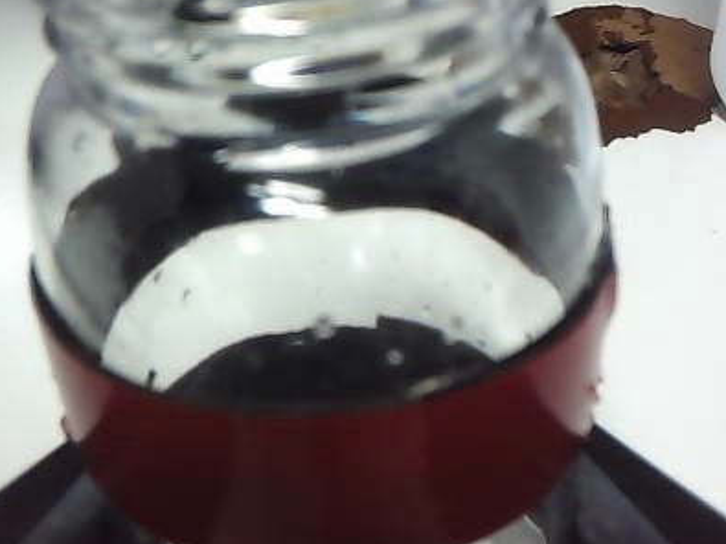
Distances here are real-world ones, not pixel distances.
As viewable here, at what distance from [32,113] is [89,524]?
10.17 inches

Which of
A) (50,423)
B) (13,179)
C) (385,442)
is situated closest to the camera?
(385,442)

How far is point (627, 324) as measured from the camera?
0.197 metres

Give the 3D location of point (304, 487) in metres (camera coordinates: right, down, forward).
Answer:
(-0.004, 0.013, 0.053)

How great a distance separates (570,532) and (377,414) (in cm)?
2.5

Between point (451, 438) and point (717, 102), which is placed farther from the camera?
point (717, 102)

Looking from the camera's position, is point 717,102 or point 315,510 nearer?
point 315,510

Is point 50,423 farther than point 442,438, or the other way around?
point 50,423

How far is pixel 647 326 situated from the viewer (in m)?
0.196

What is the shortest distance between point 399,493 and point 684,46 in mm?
282

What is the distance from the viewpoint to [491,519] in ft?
0.195

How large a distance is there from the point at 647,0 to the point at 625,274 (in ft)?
0.543

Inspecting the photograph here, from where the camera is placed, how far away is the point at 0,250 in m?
0.235

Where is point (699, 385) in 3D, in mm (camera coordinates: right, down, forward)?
(71, 24, 182)

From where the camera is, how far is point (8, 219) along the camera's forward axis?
0.247 m

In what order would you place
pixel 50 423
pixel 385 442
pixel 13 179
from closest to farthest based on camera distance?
pixel 385 442
pixel 50 423
pixel 13 179

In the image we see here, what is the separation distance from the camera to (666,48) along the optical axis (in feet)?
0.974

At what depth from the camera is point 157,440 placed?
0.054 meters

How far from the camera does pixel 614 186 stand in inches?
9.30

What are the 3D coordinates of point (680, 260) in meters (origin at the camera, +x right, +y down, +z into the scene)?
(0.079, -0.003, 0.212)

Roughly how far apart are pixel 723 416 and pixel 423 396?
143 millimetres

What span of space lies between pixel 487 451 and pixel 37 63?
1.049ft

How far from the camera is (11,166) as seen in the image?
270mm
